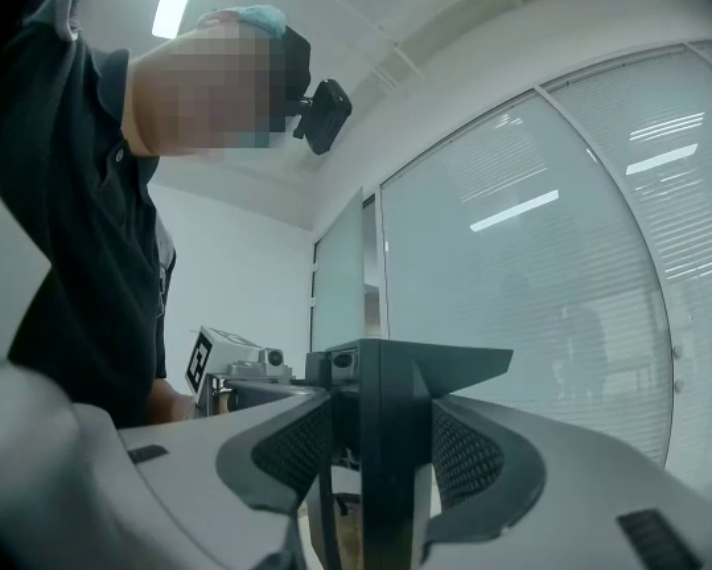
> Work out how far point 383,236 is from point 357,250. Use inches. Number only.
7.2
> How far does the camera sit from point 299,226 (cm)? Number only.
206.1
